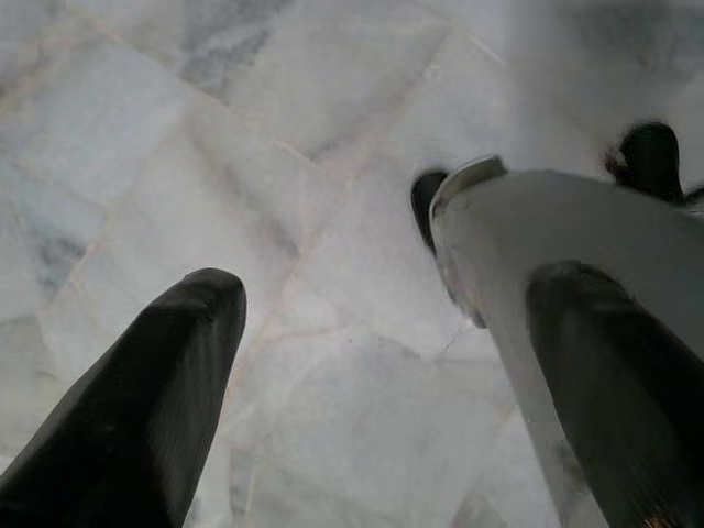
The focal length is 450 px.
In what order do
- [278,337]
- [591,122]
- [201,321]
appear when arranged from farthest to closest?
[278,337]
[591,122]
[201,321]

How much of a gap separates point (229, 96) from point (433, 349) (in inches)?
17.92

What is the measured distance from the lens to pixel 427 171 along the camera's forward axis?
60.3 centimetres

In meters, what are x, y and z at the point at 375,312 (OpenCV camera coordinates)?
(0.029, 0.070, 0.643)

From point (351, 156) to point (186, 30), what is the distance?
279mm

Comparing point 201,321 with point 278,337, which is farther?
point 278,337

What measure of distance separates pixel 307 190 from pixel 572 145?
14.07 inches

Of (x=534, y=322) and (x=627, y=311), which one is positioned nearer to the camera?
(x=627, y=311)

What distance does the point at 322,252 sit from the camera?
63.4cm

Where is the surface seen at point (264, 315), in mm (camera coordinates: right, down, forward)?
(-135, 75, 661)

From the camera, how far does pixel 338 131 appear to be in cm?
60.3

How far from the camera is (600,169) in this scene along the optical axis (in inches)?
22.98

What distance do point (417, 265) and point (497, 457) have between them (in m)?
0.32

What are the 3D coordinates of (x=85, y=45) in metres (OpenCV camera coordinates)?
(-0.374, -0.303, 0.612)

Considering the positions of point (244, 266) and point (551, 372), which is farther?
point (244, 266)

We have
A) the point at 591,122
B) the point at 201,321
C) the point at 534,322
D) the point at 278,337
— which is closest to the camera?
the point at 201,321

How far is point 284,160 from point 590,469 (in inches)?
22.99

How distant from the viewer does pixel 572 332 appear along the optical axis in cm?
8.1

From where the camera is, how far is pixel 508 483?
67.6cm

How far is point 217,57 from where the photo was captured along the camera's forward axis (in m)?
0.60

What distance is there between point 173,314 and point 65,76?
0.72 m

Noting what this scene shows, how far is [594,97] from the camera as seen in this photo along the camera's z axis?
567mm

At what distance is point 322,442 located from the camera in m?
0.69
